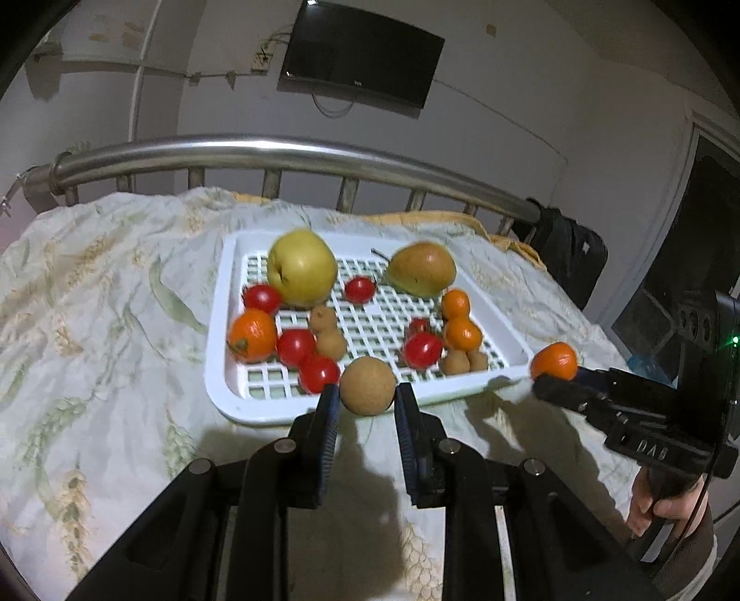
| measured depth of the small round brown fruit at (x=368, y=386) | 11.4 centimetres |
| distance camera to the yellow apple at (x=303, y=268) | 23.5 centimetres |
| camera depth of pixel (x=336, y=268) | 26.3 centimetres |
| the white tray at (x=222, y=324) distance from lens | 19.8 centimetres |
| camera depth of the pear at (x=421, y=268) | 31.2 centimetres |
| pixel (x=159, y=311) depth value | 21.9 centimetres |
| nearest pick (pixel (x=564, y=193), pixel (x=316, y=451)) | pixel (x=316, y=451) |
